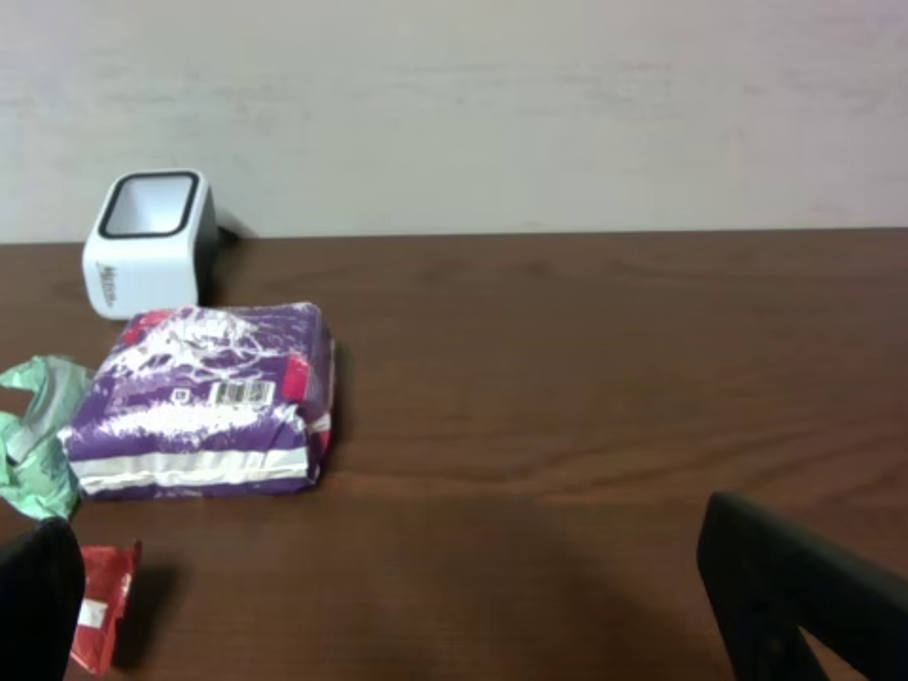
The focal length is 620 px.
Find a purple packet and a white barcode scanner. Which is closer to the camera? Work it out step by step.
Purple packet: at (201, 419), depth: about 30.1 cm
White barcode scanner: at (150, 244), depth: about 47.0 cm
Compare the depths: 30.1 < 47.0
Answer: purple packet
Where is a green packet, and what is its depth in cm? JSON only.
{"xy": [12, 443], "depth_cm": 30.5}
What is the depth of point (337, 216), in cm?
61.0
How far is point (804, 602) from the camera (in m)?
0.073
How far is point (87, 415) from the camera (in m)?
0.309
